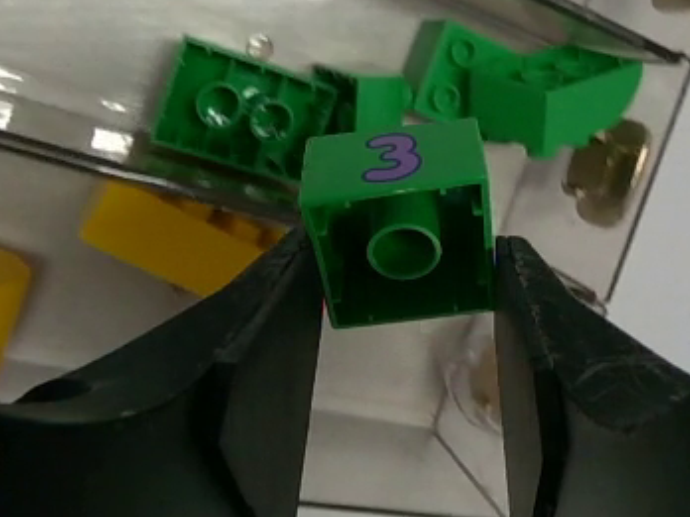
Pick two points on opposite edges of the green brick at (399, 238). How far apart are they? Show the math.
True size ≈ 3.6 cm
Endpoints: (386, 133), (409, 319)
Size in pixels = √((409 − 386)² + (319 − 133)²) = 187 px
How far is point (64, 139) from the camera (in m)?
0.231
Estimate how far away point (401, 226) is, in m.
0.133
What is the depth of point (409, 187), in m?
0.129
